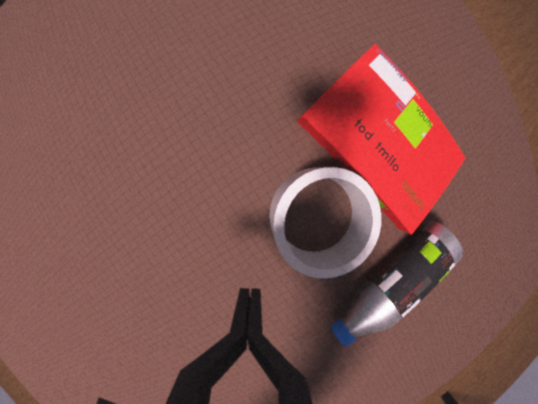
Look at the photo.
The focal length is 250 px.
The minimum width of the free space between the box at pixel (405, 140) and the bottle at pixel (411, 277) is 1.1 centimetres.
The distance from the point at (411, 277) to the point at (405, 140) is 13.1 centimetres.
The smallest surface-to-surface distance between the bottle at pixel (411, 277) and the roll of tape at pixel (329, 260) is 4.0 centimetres.
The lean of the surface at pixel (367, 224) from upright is 1 degree.
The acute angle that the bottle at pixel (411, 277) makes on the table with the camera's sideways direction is 40 degrees.
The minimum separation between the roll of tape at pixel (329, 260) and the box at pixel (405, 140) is 0.6 centimetres.
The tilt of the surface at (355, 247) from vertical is 0 degrees.
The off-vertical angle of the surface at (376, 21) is 90 degrees.
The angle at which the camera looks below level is 82 degrees.
